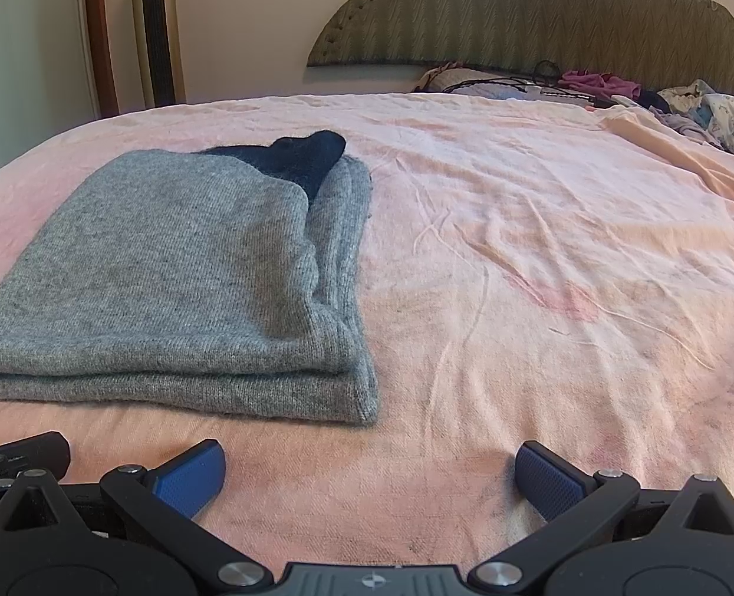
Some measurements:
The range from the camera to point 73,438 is 13.8 cm.
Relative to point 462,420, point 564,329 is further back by 3.8 cm.
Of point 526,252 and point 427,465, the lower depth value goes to point 427,465.
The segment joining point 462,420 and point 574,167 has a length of 31.7 cm.
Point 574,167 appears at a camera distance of 36.5 cm.
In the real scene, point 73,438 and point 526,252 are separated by 24.5 cm, point to point.
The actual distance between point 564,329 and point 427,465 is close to 9.7 cm.
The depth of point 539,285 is 21.4 cm.
